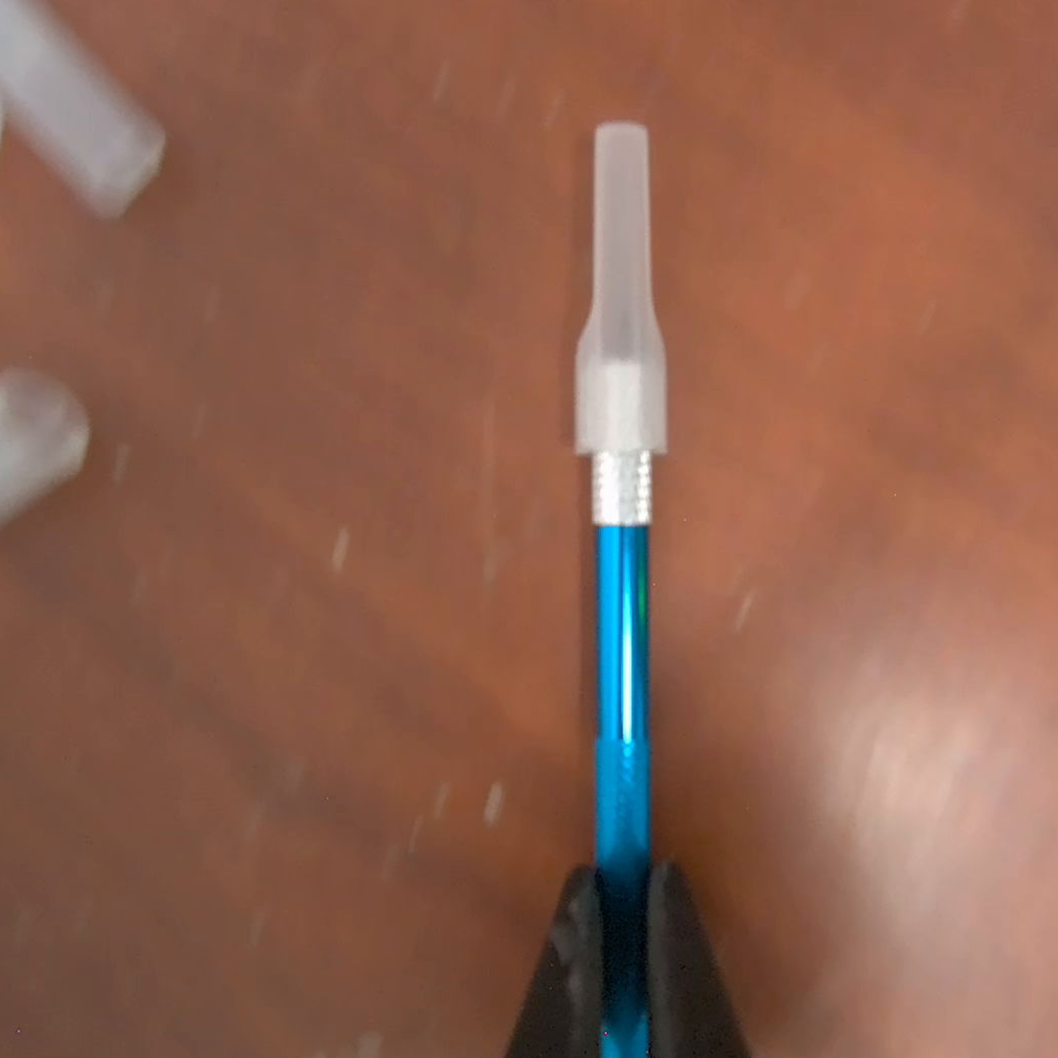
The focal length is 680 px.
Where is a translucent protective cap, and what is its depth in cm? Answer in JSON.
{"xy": [620, 347], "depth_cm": 9.6}
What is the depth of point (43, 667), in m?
0.106
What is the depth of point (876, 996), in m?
0.098
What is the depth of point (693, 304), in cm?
10.2
